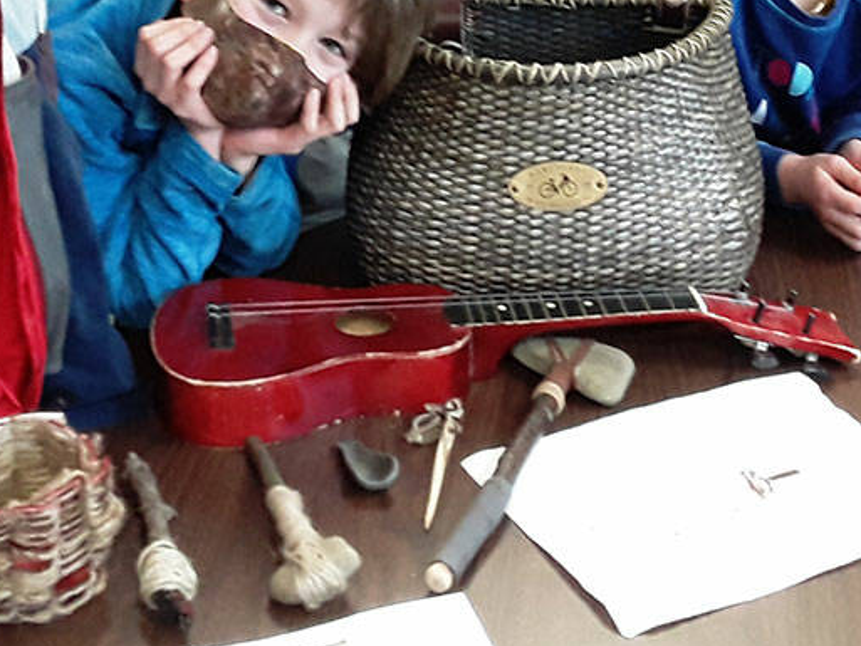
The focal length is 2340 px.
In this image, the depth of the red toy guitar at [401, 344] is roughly 186 centimeters.
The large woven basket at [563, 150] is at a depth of 189 centimeters.
